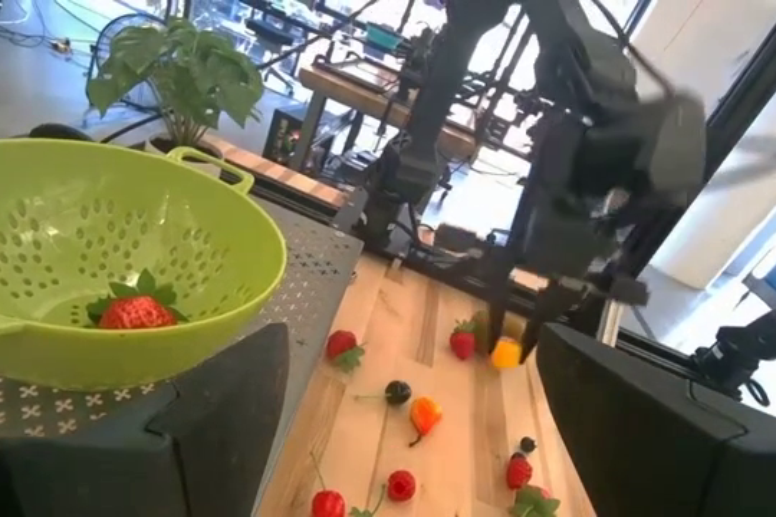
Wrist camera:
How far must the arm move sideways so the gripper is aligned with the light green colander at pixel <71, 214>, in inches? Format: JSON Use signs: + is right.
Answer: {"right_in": -6.8}
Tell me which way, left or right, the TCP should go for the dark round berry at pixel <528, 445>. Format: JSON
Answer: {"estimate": "right"}
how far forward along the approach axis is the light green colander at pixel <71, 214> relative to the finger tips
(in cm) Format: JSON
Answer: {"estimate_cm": 14.0}
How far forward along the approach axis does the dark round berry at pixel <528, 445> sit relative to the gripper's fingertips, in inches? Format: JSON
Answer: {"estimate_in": 11.0}
